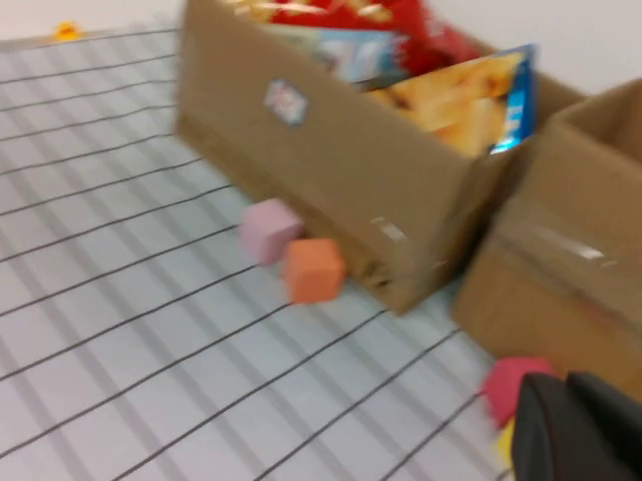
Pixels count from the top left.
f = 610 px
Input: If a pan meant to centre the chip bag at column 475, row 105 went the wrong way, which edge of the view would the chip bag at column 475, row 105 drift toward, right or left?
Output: right
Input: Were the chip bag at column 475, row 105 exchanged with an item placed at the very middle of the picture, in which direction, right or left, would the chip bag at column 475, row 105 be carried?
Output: left
